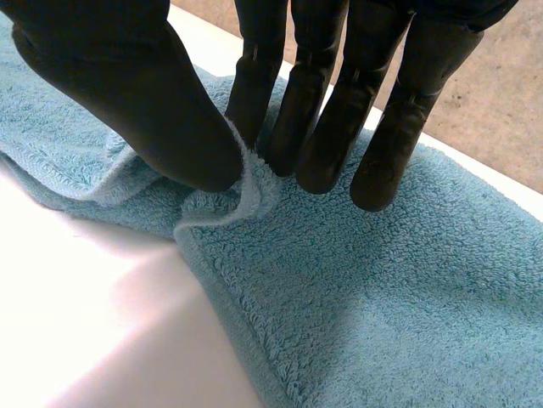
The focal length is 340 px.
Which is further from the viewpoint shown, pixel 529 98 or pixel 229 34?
pixel 229 34

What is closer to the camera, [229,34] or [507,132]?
[507,132]

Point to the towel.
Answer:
(382, 297)

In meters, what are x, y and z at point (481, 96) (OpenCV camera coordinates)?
(0.355, -0.174, 0.551)

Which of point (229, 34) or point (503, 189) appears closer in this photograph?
point (503, 189)

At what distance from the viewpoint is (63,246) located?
5.32 inches

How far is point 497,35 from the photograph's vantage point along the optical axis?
51.7 cm

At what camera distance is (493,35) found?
520 millimetres

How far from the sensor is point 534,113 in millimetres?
521

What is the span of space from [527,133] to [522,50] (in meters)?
0.128

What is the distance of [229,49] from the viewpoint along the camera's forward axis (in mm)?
636

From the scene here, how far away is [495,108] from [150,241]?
0.608 m

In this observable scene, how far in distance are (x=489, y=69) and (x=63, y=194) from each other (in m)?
0.630

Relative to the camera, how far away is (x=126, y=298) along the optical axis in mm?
128

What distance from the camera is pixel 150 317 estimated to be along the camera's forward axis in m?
0.126

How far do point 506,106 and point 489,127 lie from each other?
0.130 feet

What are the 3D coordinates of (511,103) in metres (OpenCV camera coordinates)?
(0.391, -0.158, 0.533)

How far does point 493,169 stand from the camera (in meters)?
0.571
